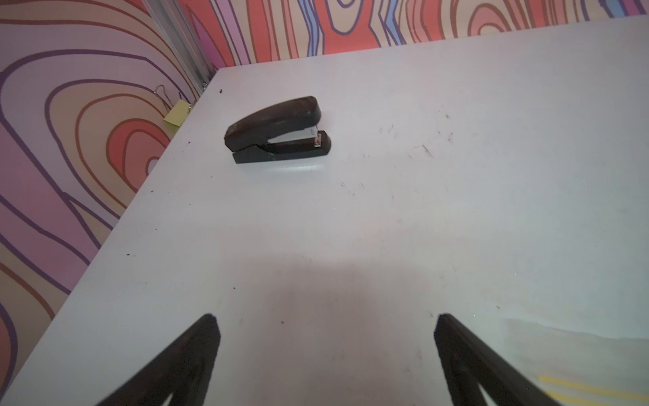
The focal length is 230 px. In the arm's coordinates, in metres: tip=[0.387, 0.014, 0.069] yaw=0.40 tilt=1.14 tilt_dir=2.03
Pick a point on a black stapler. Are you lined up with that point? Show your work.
Black stapler: at (277, 130)
Going straight down, the gripper lands at: (337, 348)
Offset right in the image ≈ -0.046 m
Offset up in the image ≈ 0.158 m
Image right, in the arm's axes = (cos(yaw), sin(yaw)) = (cos(0.40), sin(0.40)) = (0.921, 0.389)
Image up, in the arm's axes = (-sin(yaw), cos(yaw)) = (-0.389, 0.921)
Move = offset right * image right + offset up * image up = -0.046 * (0.921, 0.389) + 0.158 * (-0.389, 0.921) = (-0.104, 0.128) m
Target = tip + move = (0.387, 0.014) + (-0.104, 0.128) = (0.283, 0.142) m
Distance to move = sqrt((-0.104)^2 + 0.128^2) = 0.165 m
Lined up (within 0.02 m)? 0.165 >= 0.02, so no
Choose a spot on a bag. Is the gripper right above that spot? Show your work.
Bag: at (579, 351)
Going straight down, the gripper lands at: (337, 348)
Offset right in the image ≈ 0.131 m
Offset up in the image ≈ -0.004 m
Image right, in the arm's axes = (cos(yaw), sin(yaw)) = (cos(0.40), sin(0.40)) = (0.921, 0.389)
Image up, in the arm's axes = (-sin(yaw), cos(yaw)) = (-0.389, 0.921)
Move = offset right * image right + offset up * image up = 0.131 * (0.921, 0.389) + (-0.004) * (-0.389, 0.921) = (0.122, 0.047) m
Target = tip + move = (0.387, 0.014) + (0.122, 0.047) = (0.509, 0.061) m
Distance to move = sqrt(0.122^2 + 0.047^2) = 0.131 m
Lined up (within 0.02 m)? 0.131 >= 0.02, so no
